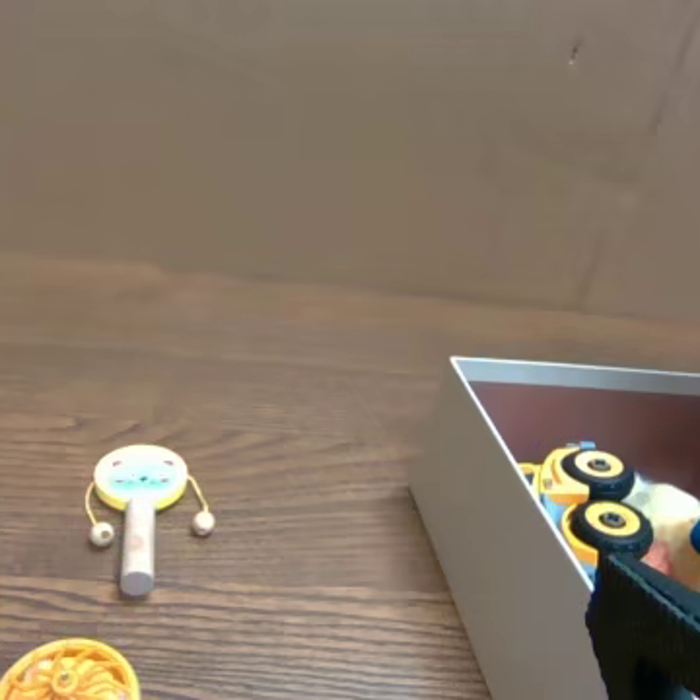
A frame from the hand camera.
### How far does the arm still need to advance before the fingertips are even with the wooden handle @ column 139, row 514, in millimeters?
174 mm ahead.

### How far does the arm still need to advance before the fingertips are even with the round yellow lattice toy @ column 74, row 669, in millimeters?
83 mm ahead.

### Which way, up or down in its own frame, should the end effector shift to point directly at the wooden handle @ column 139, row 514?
Move the gripper down.

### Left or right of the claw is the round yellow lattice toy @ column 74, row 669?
Left.

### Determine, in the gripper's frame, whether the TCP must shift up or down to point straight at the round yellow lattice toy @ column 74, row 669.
Shift down.

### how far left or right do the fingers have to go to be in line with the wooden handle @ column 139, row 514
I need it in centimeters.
Approximately 7.3 cm to the left.

